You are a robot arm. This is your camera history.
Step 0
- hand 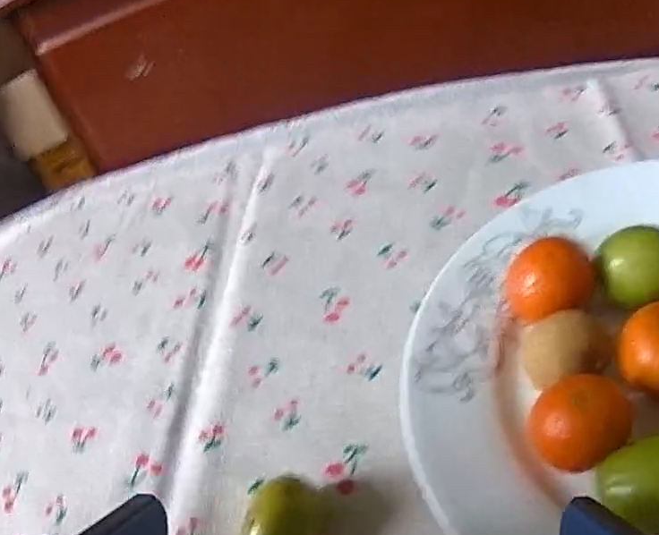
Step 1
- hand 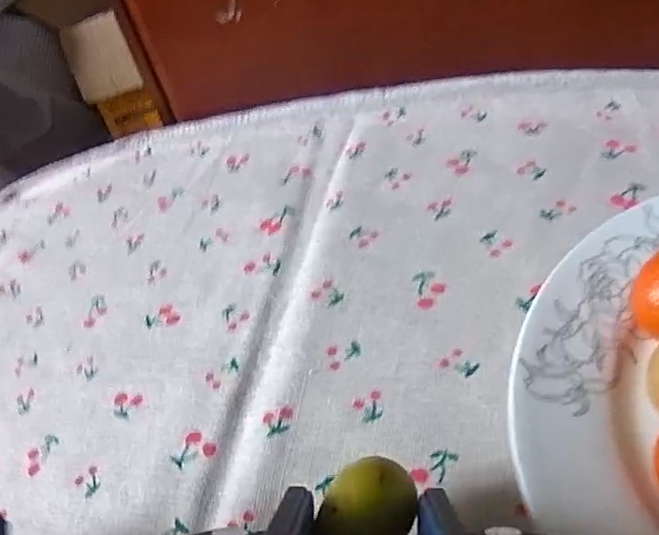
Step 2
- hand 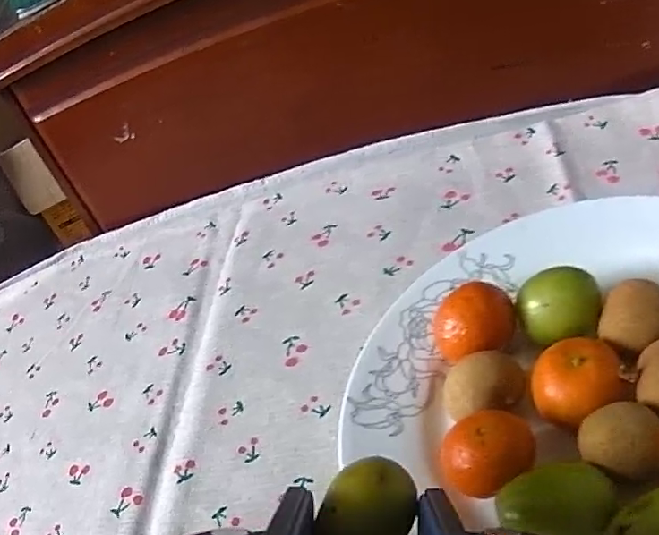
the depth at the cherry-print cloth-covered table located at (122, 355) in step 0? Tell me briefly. Approximately 29.3 centimeters.
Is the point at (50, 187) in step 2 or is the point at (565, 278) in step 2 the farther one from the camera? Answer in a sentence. It would be the point at (50, 187) in step 2.
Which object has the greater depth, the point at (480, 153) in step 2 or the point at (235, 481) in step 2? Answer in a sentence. That's the point at (480, 153) in step 2.
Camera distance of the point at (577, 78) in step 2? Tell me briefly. Depth: 35.2 centimeters.
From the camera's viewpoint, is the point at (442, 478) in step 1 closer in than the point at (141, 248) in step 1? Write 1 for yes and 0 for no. 1
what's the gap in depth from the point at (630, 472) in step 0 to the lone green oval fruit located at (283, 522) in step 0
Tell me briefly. 3.3 centimeters more distance.
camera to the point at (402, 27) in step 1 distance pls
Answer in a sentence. It's roughly 32.6 centimeters from the lens.
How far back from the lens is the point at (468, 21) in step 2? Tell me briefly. Maybe 33.8 centimeters.
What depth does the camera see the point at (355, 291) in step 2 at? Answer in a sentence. It's 31.5 centimeters away.
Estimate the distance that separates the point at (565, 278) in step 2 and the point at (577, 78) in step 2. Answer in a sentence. I get 17.7 centimeters.
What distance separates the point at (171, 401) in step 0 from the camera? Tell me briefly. About 26.1 centimeters from the camera.
